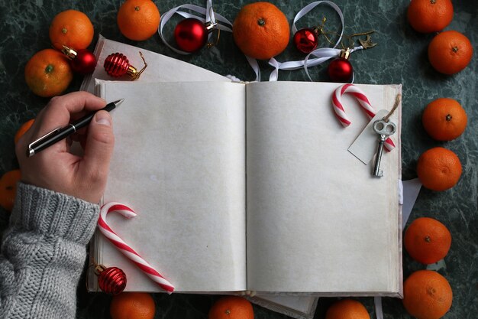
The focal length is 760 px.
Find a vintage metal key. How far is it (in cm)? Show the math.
Pixel: (382, 136)
Opposite edges: (376, 176), (385, 121)
Apparent span = √((385 − 376)² + (176 − 121)²) = 56 px
Real span ≈ 6.6 cm
Depth = focal length × real span / apparent span = 760 × 6.6 / 56 = 89.6 cm
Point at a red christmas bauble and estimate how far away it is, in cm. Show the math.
Pixel: (190, 34)
Opposite edges: (182, 50), (198, 20)
Apparent span = √((198 − 182)² + (50 − 20)²) = 34 px
Real span ≈ 4.3 cm
Depth = focal length × real span / apparent span = 760 × 4.3 / 34 = 96.1 cm
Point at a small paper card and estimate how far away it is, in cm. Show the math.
Pixel: (367, 141)
Opposite edges: (359, 159), (381, 109)
Apparent span = √((381 − 359)² + (159 − 109)²) = 55 px
Real span ≈ 6.5 cm
Depth = focal length × real span / apparent span = 760 × 6.5 / 55 = 89.8 cm
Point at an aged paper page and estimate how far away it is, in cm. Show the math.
Pixel: (318, 195)
Opposite edges: (292, 83), (340, 291)
Apparent span = √((340 − 292)² + (291 − 83)²) = 213 px
Real span ≈ 25.2 cm
Depth = focal length × real span / apparent span = 760 × 25.2 / 213 = 89.9 cm
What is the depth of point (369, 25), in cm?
99.6
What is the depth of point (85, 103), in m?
0.887
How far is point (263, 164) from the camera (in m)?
0.898
